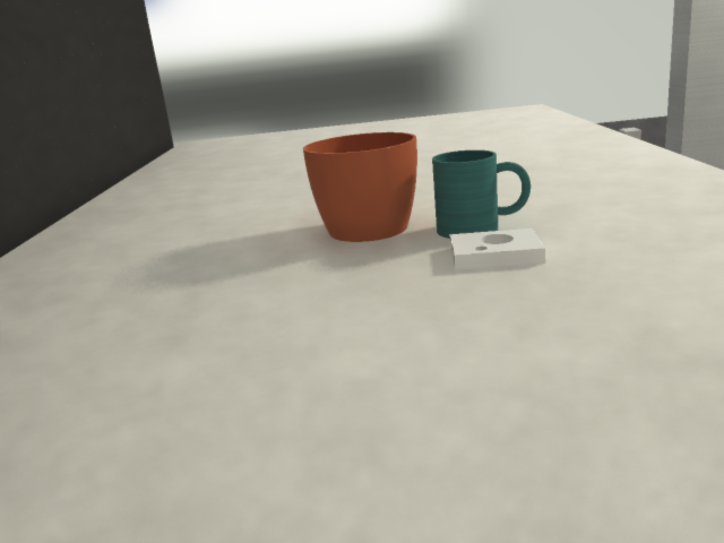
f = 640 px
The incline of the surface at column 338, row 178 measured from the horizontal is 85°.
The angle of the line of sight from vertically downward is 70°.
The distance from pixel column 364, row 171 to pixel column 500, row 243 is 0.165 m.
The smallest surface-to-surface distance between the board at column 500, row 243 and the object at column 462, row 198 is 0.026 m.
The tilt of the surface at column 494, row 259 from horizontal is 90°.
